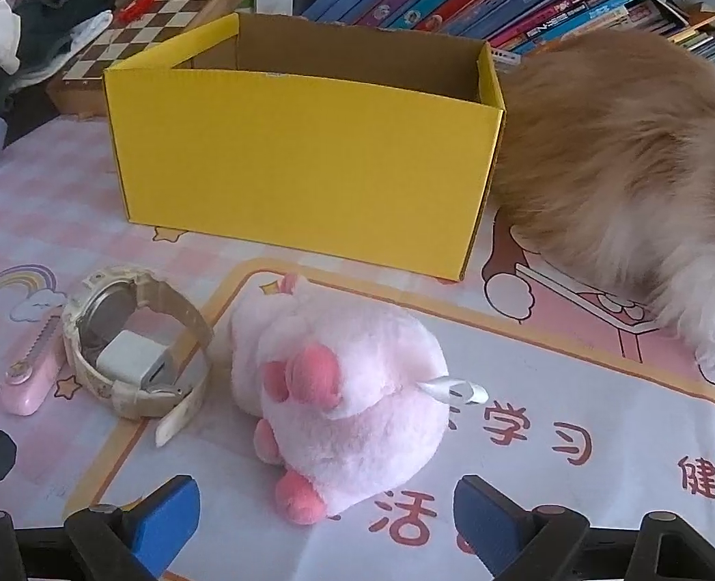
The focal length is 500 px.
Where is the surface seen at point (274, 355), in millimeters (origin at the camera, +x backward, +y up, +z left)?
(-181, -23, 30)

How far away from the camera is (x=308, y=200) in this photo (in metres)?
0.302

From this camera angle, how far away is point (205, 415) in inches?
8.86

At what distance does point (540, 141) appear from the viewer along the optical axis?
348 mm

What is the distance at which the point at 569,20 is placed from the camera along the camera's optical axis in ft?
1.708

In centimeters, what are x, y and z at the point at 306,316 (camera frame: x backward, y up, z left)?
(-18.5, -0.9, 1.9)

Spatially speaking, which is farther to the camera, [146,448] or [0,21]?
[0,21]

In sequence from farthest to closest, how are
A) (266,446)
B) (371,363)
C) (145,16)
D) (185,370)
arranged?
1. (145,16)
2. (185,370)
3. (266,446)
4. (371,363)

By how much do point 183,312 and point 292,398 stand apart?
109mm

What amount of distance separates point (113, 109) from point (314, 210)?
0.477 ft

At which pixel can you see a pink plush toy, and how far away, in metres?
(340, 392), 0.156 metres

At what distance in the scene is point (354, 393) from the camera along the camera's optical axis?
0.158m

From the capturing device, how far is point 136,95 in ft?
0.897

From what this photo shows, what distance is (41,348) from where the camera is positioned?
22.7cm

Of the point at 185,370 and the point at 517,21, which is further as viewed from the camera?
the point at 517,21

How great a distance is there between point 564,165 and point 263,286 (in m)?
0.223

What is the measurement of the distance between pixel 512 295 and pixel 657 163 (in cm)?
13.5

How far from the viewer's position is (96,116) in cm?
50.1
